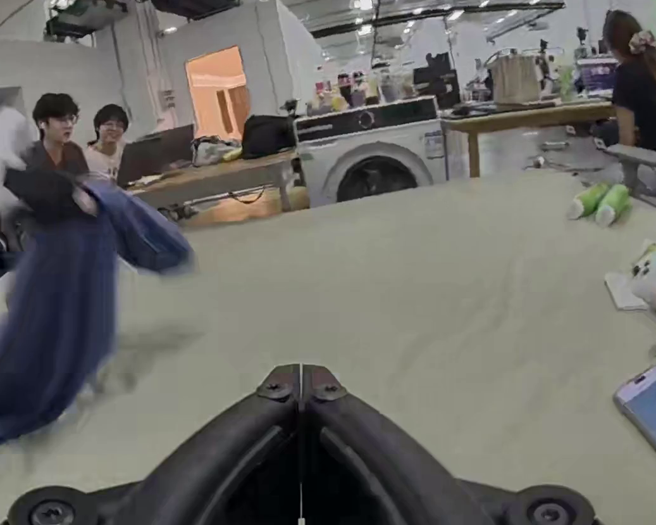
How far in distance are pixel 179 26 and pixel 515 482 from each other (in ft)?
23.550

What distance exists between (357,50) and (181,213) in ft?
23.903

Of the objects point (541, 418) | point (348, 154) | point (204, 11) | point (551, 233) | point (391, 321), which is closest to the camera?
point (541, 418)

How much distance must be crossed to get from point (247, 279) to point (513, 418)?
0.543m

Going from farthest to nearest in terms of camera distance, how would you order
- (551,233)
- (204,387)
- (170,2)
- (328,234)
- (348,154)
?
(170,2) > (348,154) > (328,234) > (551,233) > (204,387)

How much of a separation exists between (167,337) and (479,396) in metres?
0.457

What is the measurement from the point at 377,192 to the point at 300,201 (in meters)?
0.342

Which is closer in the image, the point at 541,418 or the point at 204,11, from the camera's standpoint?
the point at 541,418

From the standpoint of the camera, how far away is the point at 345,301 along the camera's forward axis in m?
0.564

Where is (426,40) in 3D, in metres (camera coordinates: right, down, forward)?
(2.411, -5.085, 7.134)

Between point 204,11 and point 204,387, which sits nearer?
point 204,387

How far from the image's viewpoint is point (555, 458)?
0.244 m

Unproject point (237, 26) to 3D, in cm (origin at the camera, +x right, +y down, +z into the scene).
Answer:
(-154.2, -407.1, 520.2)

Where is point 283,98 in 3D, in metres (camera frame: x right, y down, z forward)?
(-0.761, -2.835, 5.763)

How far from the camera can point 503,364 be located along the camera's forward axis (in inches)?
14.40

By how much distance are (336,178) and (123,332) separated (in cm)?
106.2

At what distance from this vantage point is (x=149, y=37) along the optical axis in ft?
16.295

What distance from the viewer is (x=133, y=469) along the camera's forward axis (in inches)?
11.69

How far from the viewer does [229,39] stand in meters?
5.292

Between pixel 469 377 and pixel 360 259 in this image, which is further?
pixel 360 259

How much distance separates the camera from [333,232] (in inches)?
35.29

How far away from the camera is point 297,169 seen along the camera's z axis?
1.444 metres

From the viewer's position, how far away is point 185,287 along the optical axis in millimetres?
714
